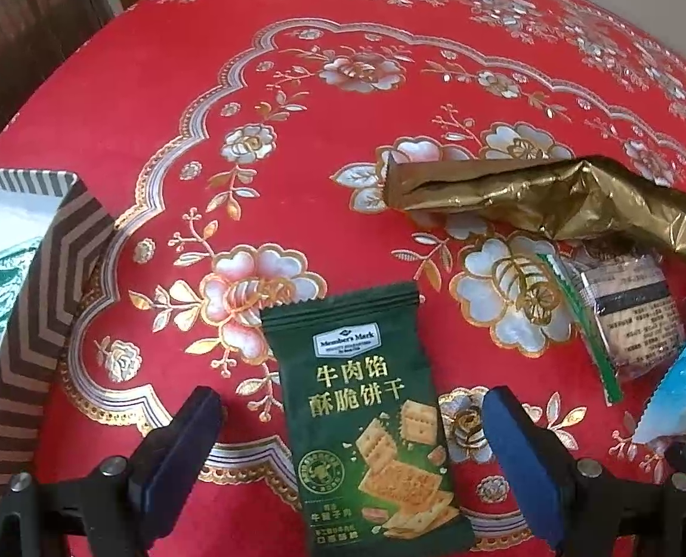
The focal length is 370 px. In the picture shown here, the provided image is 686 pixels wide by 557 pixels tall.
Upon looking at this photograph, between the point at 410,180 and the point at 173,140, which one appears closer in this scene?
the point at 410,180

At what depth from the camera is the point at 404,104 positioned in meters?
0.179

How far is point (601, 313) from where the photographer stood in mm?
111

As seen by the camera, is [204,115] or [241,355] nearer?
[241,355]

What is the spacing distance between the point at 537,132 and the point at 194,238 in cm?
18.7

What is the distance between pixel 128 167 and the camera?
0.536 ft

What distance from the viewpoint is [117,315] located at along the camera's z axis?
13.0cm

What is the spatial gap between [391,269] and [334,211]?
0.112ft

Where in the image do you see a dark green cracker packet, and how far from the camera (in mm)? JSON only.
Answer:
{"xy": [373, 431], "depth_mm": 106}

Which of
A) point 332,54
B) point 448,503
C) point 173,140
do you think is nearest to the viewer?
point 448,503

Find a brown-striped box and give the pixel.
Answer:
(32, 282)

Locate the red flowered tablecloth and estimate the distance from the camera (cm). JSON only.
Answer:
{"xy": [355, 80], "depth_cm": 18.7}

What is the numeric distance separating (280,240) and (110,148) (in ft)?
0.420

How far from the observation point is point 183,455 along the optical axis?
8.0 cm

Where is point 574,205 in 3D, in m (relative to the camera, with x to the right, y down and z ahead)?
(0.094, -0.031, 0.126)

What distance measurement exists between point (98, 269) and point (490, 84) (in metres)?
0.238

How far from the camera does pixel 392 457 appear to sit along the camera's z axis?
102 mm

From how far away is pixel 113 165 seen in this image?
0.541 ft

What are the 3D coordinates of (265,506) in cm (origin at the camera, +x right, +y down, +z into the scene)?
(-2.6, 7.6, 10.3)

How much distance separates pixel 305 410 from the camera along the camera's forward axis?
0.359 feet
